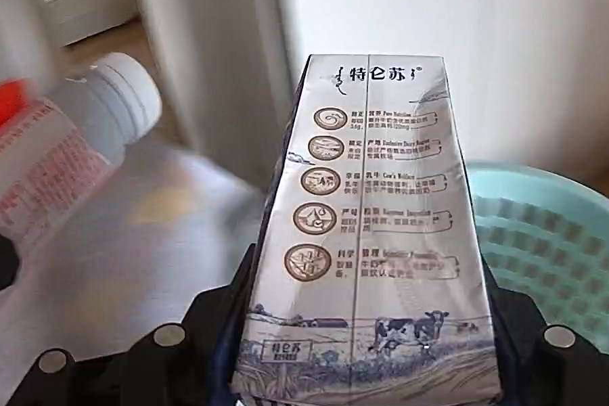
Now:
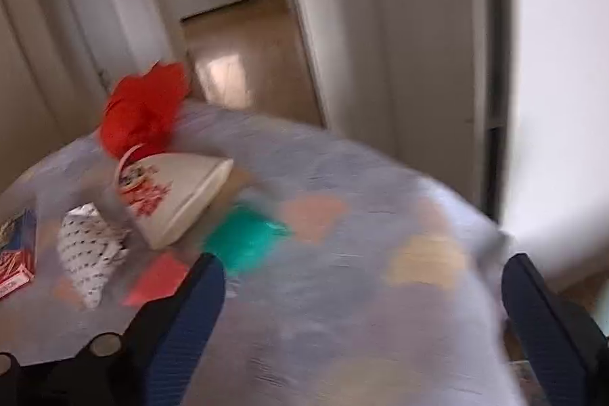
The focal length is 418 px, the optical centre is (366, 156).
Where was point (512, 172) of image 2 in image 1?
hidden
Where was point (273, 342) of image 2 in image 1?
[53, 273]
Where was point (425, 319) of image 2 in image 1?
[147, 248]
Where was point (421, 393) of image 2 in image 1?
[134, 300]
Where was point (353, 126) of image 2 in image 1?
[210, 133]
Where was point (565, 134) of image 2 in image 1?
hidden
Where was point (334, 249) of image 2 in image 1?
[101, 205]
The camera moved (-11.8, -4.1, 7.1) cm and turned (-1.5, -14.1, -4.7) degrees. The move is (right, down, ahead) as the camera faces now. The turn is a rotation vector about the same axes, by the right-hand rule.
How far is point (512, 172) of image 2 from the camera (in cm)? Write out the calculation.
In image 1: hidden, so can't triangulate
Estimated depth ≈ 56.4 cm
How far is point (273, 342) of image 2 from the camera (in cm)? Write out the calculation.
In image 1: (53, 273)
Lens distortion: too large to triangulate
Estimated depth ≈ 21.0 cm
